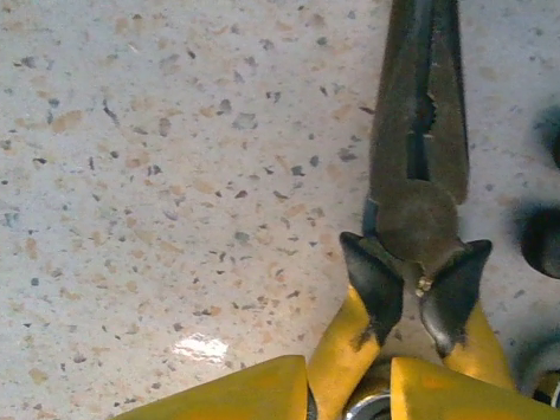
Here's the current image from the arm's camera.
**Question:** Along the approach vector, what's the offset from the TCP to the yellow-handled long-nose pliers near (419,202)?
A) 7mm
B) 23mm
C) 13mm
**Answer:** B) 23mm

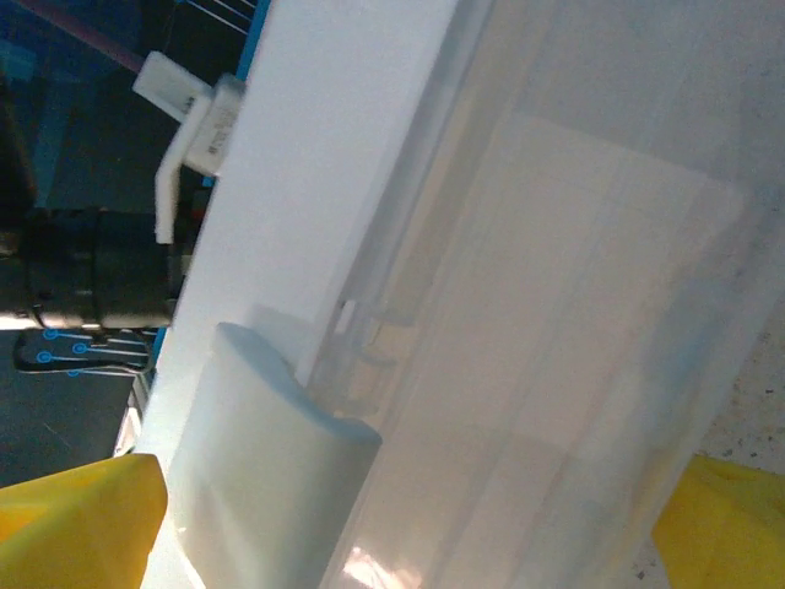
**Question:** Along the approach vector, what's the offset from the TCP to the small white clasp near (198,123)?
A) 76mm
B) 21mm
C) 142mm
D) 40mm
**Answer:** C) 142mm

